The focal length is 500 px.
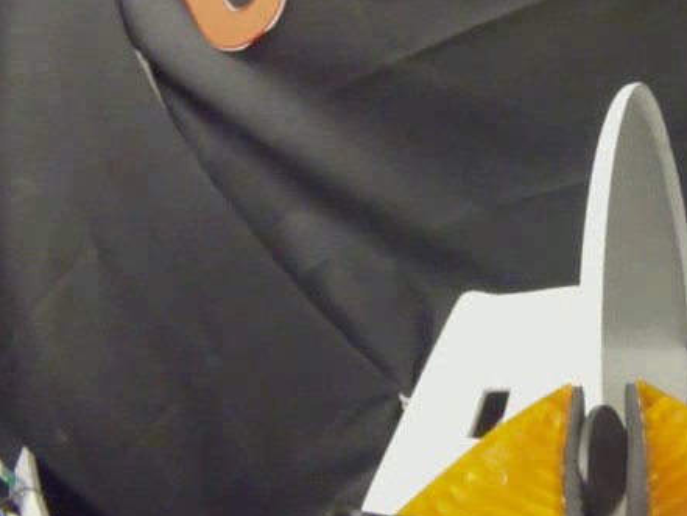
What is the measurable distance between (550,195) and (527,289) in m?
0.317

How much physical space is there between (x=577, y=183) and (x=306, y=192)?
62.0 cm

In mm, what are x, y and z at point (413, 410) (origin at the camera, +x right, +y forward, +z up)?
(56, 484, -173)

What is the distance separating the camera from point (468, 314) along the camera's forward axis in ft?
1.870

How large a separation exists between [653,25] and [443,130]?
455mm

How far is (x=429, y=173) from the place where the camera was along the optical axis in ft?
3.359

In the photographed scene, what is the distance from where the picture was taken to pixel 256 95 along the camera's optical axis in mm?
1061

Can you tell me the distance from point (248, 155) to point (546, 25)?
2.500 feet

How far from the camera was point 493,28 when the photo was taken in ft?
2.446

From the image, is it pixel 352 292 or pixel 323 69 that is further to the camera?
pixel 352 292

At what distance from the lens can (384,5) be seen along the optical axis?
0.807 meters

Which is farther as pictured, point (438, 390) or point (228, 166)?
point (228, 166)

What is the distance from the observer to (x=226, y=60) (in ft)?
3.419

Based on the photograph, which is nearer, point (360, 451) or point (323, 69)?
point (323, 69)

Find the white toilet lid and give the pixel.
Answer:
[634, 248]

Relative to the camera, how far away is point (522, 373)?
0.445 meters

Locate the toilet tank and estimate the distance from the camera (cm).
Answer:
[496,365], 47.5 cm

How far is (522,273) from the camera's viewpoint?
1125 millimetres

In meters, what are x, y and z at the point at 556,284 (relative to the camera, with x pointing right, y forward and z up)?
(0.501, 1.113, -0.077)
